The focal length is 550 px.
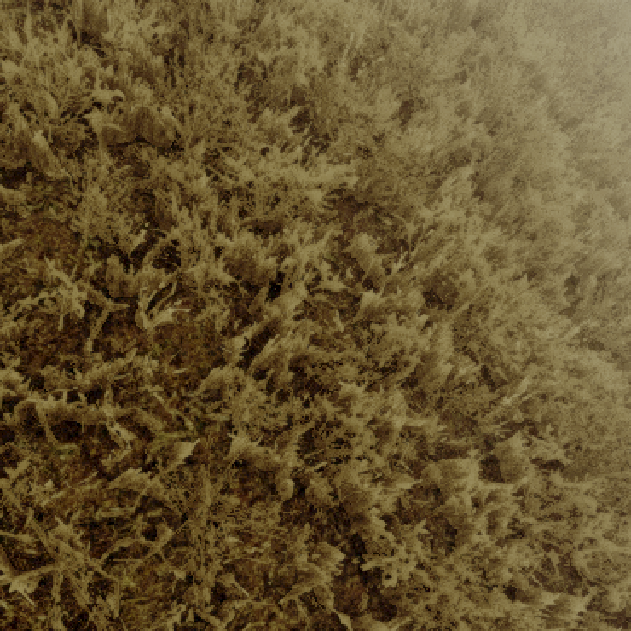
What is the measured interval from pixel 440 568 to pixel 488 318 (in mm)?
1712

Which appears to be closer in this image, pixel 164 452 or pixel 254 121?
pixel 164 452

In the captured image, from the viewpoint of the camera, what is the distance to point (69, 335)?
304 centimetres

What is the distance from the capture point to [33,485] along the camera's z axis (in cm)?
256

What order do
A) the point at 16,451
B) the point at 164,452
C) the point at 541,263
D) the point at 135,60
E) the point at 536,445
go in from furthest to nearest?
1. the point at 541,263
2. the point at 536,445
3. the point at 135,60
4. the point at 164,452
5. the point at 16,451

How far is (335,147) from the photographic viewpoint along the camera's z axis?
3986 millimetres

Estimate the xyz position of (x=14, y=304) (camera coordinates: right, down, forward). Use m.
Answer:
(-1.40, -0.04, 2.73)

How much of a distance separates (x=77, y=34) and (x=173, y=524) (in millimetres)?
3044

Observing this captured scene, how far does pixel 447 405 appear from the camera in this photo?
12.4ft

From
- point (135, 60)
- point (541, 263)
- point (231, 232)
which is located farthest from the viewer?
point (541, 263)

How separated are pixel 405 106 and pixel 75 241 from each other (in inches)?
122

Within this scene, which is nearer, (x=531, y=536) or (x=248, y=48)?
(x=531, y=536)

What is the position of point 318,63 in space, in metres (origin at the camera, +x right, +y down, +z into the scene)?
(0.04, -1.73, 3.97)

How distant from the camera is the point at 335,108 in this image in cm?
411

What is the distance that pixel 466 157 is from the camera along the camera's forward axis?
16.5 ft

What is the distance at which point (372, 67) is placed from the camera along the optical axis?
450 cm

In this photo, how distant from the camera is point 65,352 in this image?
2998 mm

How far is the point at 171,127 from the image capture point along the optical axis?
11.5 feet

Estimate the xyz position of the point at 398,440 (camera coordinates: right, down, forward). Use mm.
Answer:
(531, 800, 3352)

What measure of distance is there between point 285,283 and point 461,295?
1.21 metres

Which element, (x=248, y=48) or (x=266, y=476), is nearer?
(x=266, y=476)

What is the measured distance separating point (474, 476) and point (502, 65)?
410 cm

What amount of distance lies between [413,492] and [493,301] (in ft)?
4.54
